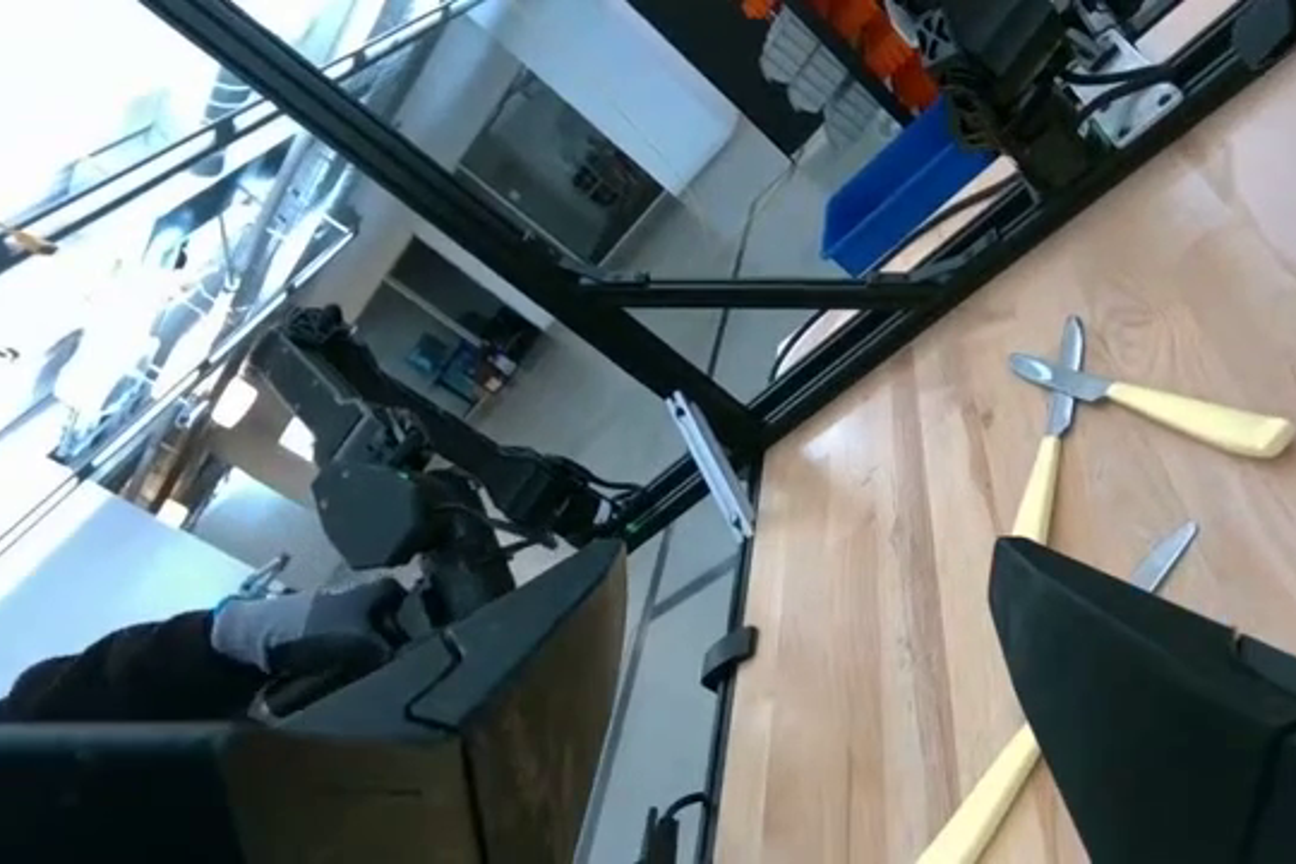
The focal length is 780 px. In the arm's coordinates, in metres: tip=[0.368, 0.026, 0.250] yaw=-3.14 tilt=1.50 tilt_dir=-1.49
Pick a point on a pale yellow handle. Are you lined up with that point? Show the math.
Pale yellow handle: at (1246, 433)
Going straight down, the gripper lands: below the picture
Error right in the picture ≈ 0.084 m
Error up in the picture ≈ 0.230 m
Picture right, in the arm's axes = (cos(yaw), sin(yaw)) = (cos(-3.14), sin(-3.14)) = (-1.000, -0.002)
Picture up, in the arm's axes = (-sin(yaw), cos(yaw)) = (0.002, -1.000)
Move = error right * picture right + error up * picture up = 0.084 * (-1.000, -0.002) + 0.230 * (0.002, -1.000) = (-0.084, -0.230) m
Goal = tip + move = (0.368, 0.026) + (-0.084, -0.230) = (0.284, -0.204) m
Length of the move = sqrt((-0.084)^2 + (-0.230)^2) = 0.245 m
Lined up (within 0.02 m)? 0.245 >= 0.02, so no
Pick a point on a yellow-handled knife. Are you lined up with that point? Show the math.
Yellow-handled knife: at (1033, 517)
Going straight down, the gripper lands: below the picture
Error right in the picture ≈ -0.018 m
Error up in the picture ≈ 0.274 m
Picture right, in the arm's axes = (cos(yaw), sin(yaw)) = (cos(-3.14), sin(-3.14)) = (-1.000, -0.002)
Picture up, in the arm's axes = (-sin(yaw), cos(yaw)) = (0.002, -1.000)
Move = error right * picture right + error up * picture up = -0.018 * (-1.000, -0.002) + 0.274 * (0.002, -1.000) = (0.019, -0.274) m
Goal = tip + move = (0.368, 0.026) + (0.019, -0.274) = (0.387, -0.248) m
Length of the move = sqrt(0.019^2 + (-0.274)^2) = 0.275 m
Lined up (within 0.02 m)? 0.275 >= 0.02, so no
